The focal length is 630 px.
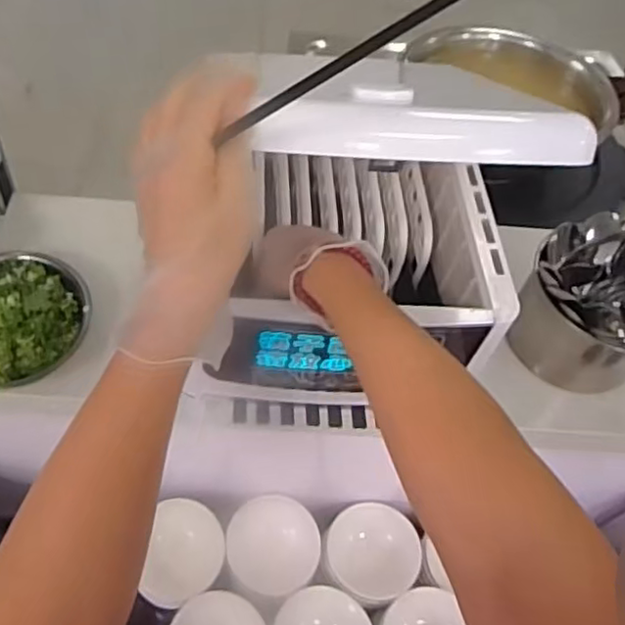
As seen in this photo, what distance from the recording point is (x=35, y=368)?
58.3 cm

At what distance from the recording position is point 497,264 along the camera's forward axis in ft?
1.706

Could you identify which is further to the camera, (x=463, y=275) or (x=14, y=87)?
(x=14, y=87)

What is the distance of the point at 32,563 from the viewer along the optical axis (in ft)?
0.990

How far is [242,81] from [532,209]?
0.877 meters

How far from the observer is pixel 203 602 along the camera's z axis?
0.782m

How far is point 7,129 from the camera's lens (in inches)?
87.98

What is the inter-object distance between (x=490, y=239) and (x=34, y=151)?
2.277 metres

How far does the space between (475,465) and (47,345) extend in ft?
1.369

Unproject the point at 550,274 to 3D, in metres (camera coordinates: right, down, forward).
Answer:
(0.216, -0.036, 0.617)

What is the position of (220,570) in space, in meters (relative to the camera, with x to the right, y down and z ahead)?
(-0.122, 0.335, 0.830)

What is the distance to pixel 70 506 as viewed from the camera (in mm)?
317

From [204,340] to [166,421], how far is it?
52 millimetres

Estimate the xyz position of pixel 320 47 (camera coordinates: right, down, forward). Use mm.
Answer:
(14, -520, 1237)

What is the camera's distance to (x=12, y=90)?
7.315 ft

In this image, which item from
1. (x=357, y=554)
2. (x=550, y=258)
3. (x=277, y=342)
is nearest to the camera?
(x=277, y=342)

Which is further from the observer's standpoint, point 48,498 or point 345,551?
point 345,551

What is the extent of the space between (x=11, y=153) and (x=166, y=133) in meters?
2.253

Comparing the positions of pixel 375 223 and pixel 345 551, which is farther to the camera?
pixel 345 551

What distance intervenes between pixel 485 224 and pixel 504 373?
24.3 centimetres

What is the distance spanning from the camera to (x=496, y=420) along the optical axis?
1.168 ft

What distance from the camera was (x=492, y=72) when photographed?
1.076 m

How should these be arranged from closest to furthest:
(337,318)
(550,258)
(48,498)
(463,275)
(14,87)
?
1. (48,498)
2. (337,318)
3. (463,275)
4. (550,258)
5. (14,87)
